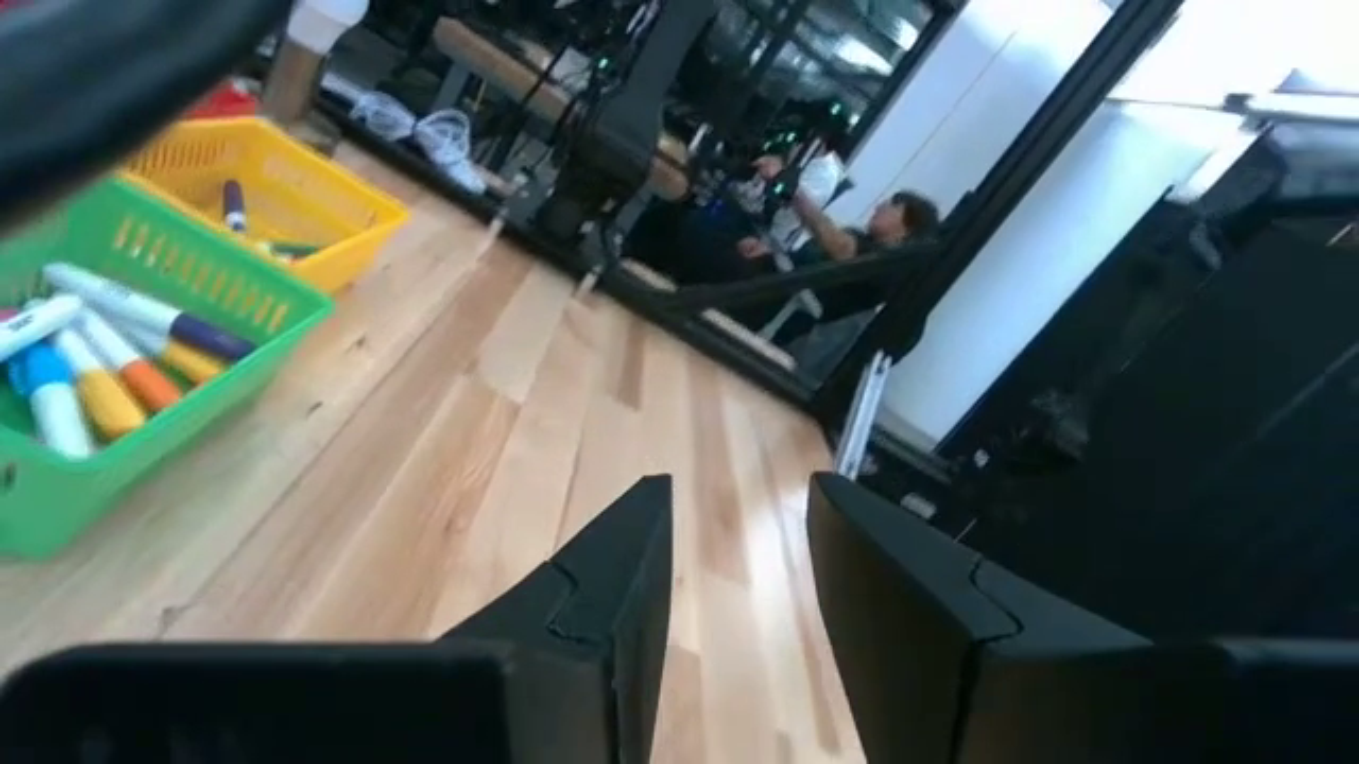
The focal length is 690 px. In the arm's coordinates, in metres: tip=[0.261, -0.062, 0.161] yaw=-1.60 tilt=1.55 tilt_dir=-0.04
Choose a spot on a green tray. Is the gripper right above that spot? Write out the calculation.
Green tray: pixel (192, 404)
Where the gripper would land: below the image
Offset right in the image ≈ -0.132 m
Offset up in the image ≈ 0.110 m
Image right, in the arm's axes = (cos(yaw), sin(yaw)) = (cos(-1.60), sin(-1.60)) = (-0.029, -1.000)
Image up, in the arm's axes = (-sin(yaw), cos(yaw)) = (1.000, -0.029)
Move = offset right × image right + offset up × image up = -0.132 × (-0.029, -1.000) + 0.110 × (1.000, -0.029) = (0.114, 0.129) m
Goal = tip + move = (0.261, -0.062) + (0.114, 0.129) = (0.375, 0.067) m
Length of the move = √(0.114² + 0.129²) = 0.172 m
Lined up (within 0.02 m)? 0.172 ≥ 0.02, so no
